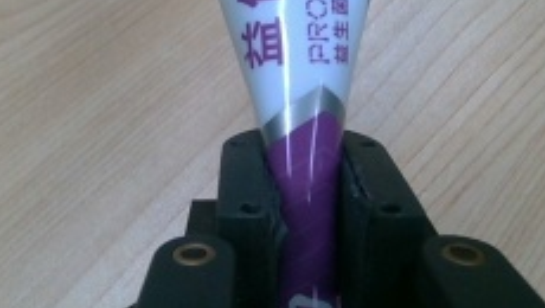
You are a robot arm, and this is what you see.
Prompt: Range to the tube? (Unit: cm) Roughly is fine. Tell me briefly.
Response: 9 centimeters or so.

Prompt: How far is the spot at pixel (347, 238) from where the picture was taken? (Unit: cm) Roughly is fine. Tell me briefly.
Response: About 9 centimeters.

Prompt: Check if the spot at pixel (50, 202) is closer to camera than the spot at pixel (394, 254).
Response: Nope

